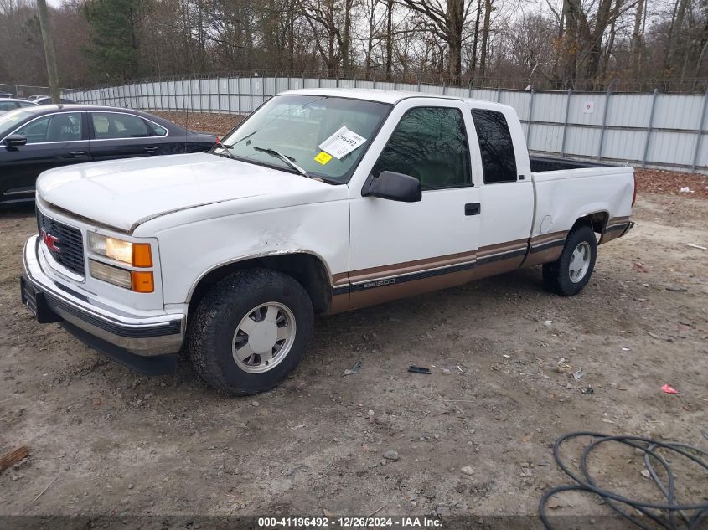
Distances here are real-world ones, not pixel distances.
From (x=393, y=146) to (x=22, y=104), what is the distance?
1511 centimetres

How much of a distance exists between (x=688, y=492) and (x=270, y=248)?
2679 millimetres

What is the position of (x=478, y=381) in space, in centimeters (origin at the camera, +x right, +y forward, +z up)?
(89, 421, -84)

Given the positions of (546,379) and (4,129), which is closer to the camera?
(546,379)

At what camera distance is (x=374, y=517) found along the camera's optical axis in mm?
2799

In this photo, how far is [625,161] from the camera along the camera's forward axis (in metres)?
17.5

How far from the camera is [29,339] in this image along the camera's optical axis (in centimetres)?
444

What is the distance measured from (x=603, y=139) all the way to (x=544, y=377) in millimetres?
15632

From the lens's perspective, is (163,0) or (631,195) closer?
(631,195)

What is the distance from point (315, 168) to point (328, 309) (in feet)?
3.21

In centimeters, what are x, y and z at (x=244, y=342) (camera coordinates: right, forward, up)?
(-69, 367, -48)

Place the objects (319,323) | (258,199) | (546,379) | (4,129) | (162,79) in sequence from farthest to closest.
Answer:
(162,79) → (4,129) → (319,323) → (546,379) → (258,199)

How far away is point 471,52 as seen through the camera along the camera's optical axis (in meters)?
29.0

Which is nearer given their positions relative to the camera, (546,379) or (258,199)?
(258,199)

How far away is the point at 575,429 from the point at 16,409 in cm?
345

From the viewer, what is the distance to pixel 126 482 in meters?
2.94

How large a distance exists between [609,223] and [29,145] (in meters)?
7.55

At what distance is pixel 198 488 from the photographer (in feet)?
9.60

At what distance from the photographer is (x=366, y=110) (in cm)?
432

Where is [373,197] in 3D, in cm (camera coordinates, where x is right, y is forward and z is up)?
(13, 395, 46)

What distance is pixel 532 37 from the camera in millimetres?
31453

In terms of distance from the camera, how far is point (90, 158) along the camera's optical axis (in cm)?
849

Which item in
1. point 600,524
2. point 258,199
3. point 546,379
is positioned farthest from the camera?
point 546,379
